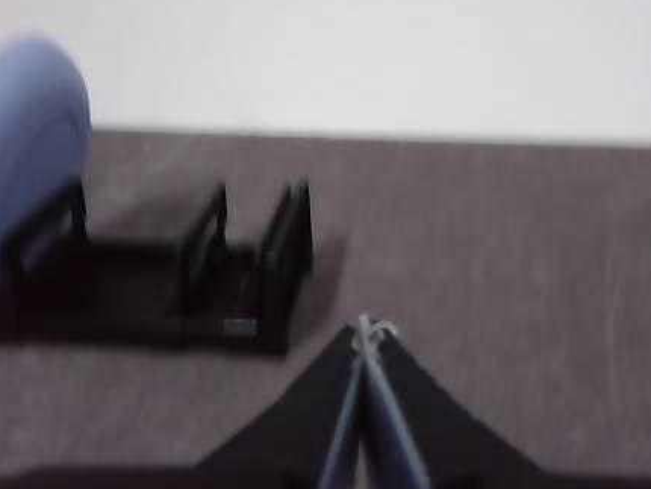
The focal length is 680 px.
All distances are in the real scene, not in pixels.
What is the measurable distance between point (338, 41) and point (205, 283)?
368mm

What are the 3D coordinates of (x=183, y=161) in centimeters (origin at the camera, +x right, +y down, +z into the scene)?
(-15.4, -9.1, 75.2)

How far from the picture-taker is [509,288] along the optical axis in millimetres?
517

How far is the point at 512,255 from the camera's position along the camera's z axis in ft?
1.833

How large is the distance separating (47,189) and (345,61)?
0.387 m

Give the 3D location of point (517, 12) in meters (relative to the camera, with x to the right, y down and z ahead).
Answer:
(0.205, -0.249, 0.711)

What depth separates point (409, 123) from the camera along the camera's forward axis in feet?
2.603

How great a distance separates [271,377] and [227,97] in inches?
18.04

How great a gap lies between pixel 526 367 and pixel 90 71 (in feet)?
2.055

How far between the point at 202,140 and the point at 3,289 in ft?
1.224

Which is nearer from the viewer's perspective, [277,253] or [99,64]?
[277,253]

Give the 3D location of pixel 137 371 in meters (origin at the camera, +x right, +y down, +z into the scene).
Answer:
(-0.121, 0.082, 0.455)

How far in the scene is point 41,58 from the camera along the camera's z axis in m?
0.439

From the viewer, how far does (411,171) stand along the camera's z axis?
0.710 meters

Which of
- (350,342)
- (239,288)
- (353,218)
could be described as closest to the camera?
(350,342)

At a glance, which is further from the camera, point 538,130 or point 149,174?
point 538,130

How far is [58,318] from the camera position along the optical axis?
1.551 feet

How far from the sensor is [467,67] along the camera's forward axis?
75.0 cm

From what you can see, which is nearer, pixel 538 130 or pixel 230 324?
pixel 230 324

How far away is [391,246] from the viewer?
581mm

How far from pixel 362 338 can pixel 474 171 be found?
23.96 inches

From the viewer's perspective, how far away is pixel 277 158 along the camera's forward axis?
2.474 ft

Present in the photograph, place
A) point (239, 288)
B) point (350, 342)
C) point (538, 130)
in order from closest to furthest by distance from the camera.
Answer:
point (350, 342) < point (239, 288) < point (538, 130)
